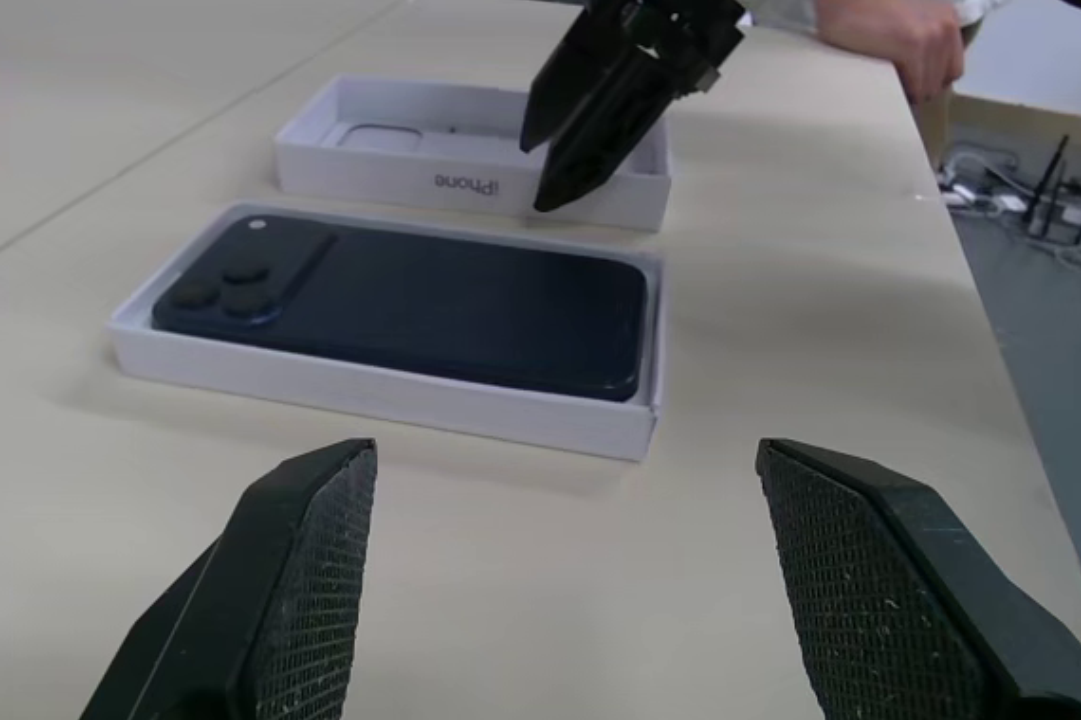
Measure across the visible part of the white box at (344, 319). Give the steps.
Actual span ≈ 17.4 cm
Endpoints: (137, 292), (660, 360)
Span in the image = √((660 - 137)² + (360 - 292)²) = 527 px
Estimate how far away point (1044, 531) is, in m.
0.21
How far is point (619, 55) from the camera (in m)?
0.28
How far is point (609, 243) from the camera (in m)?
0.33
